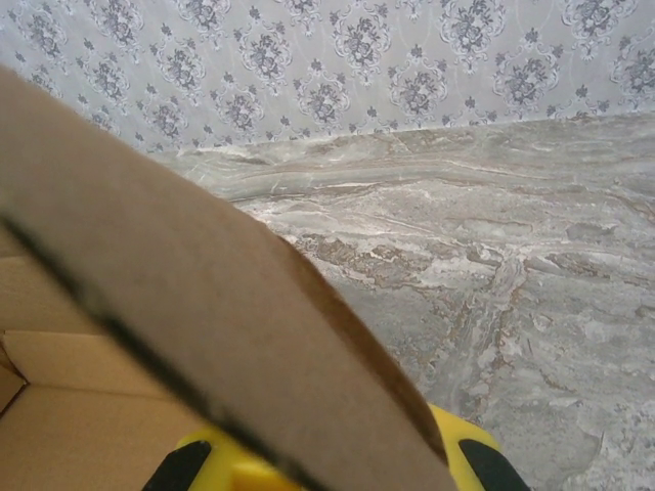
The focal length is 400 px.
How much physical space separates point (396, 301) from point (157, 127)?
0.460m

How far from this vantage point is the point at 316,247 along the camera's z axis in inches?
13.80

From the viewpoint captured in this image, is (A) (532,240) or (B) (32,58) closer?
(A) (532,240)

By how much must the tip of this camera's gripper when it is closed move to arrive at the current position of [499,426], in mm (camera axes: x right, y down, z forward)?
(90, 61, 119)

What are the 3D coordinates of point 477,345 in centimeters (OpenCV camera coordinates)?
(9.3, 6.2, 25.0)

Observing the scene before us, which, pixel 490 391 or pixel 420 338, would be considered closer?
pixel 490 391

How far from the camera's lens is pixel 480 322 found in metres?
0.262

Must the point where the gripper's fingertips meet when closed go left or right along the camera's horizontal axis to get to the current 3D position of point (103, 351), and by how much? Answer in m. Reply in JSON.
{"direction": "left", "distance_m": 0.146}

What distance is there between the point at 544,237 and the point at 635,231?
0.062 m

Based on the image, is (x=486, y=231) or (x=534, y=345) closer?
(x=534, y=345)

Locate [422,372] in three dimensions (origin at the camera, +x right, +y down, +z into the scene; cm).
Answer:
(5.7, 7.8, 24.4)

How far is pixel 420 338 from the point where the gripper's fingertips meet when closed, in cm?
18.1

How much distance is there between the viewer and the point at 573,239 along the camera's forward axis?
0.980ft

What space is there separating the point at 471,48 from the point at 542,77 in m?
0.085

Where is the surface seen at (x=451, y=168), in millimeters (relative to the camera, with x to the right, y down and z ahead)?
(123, -78, 398)

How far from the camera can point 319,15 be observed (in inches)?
17.04

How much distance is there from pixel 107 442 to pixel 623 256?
1.189 ft

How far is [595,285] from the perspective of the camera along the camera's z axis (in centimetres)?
26.5

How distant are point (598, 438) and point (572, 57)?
0.382m

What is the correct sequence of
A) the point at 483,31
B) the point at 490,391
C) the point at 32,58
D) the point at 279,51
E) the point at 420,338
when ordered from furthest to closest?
the point at 32,58
the point at 279,51
the point at 483,31
the point at 420,338
the point at 490,391

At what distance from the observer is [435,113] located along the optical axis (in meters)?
0.481

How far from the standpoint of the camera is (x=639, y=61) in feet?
1.327

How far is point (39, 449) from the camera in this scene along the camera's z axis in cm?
24.4

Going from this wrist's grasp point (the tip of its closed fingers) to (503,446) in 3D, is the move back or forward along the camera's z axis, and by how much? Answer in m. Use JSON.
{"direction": "forward", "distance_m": 0.111}

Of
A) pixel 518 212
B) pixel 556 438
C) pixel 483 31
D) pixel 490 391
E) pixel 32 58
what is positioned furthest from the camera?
pixel 32 58

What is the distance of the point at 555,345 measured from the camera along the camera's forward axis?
0.240 m

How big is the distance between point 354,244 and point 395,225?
4.1cm
